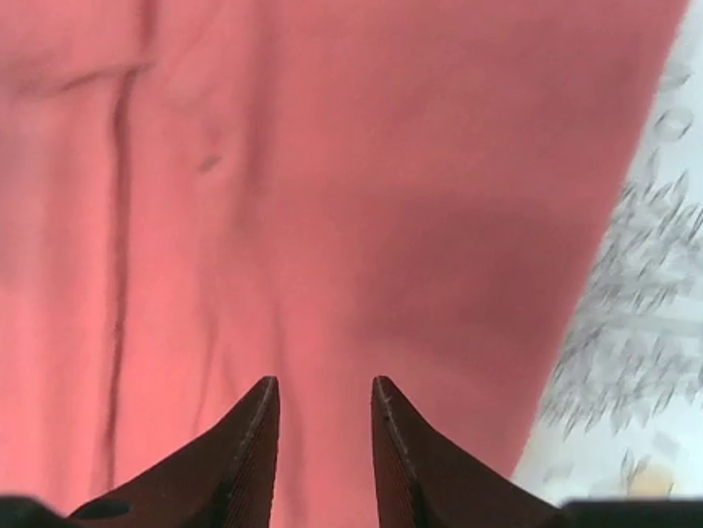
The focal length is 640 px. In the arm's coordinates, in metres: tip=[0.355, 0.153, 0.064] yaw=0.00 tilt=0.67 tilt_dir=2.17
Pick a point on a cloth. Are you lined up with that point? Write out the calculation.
Cloth: at (216, 151)
Where the gripper would land if lowered vertically: (390, 326)
Offset right in the image ~ -0.057 m
Offset up in the image ~ 0.049 m
Image right, in the arm's axes = (cos(yaw), sin(yaw)) = (cos(0.00), sin(0.00)) = (1.000, 0.000)
Image up, in the arm's axes = (-sin(yaw), cos(yaw)) = (0.000, 1.000)
Move = offset right * image right + offset up * image up = -0.057 * (1.000, 0.000) + 0.049 * (0.000, 1.000) = (-0.057, 0.049) m
Goal = tip + move = (0.355, 0.153) + (-0.057, 0.049) = (0.298, 0.202) m
Length of the move = sqrt((-0.057)**2 + 0.049**2) = 0.075 m
Lined up (within 0.02 m)? 0.075 >= 0.02, so no
